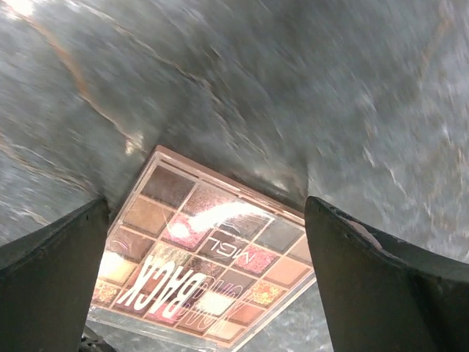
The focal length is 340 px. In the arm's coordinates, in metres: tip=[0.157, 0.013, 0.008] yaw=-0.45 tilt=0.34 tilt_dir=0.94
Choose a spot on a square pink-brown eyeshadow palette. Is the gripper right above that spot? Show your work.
Square pink-brown eyeshadow palette: pixel (207, 265)
Spot straight below the gripper: (204, 206)
Offset right in the image ~ 0.001 m
Offset up in the image ~ -0.037 m
Image right, in the arm's axes = (cos(yaw), sin(yaw)) = (cos(-0.45), sin(-0.45)) = (0.900, -0.435)
Image up, in the arm's axes = (-sin(yaw), cos(yaw)) = (0.435, 0.900)
Move = offset right * image right + offset up * image up = 0.001 * (0.900, -0.435) + (-0.037) * (0.435, 0.900) = (-0.015, -0.034) m
New position = tip + move = (0.157, 0.013) + (-0.015, -0.034) = (0.142, -0.021) m
Distance to move = sqrt((-0.015)**2 + (-0.034)**2) = 0.037 m
Lined up (within 0.02 m)? 0.037 >= 0.02, so no
